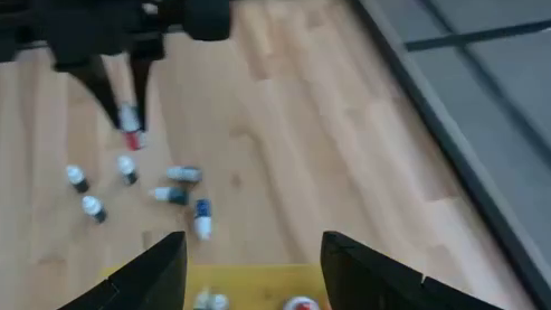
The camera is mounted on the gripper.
Looking down the gripper's axis, the fingertips are behind the tiny vial located at (93,208) by 0.284 m.
The left-right offset of the tiny vial located at (93,208) with respect to the end effector is 0.163 m to the left.
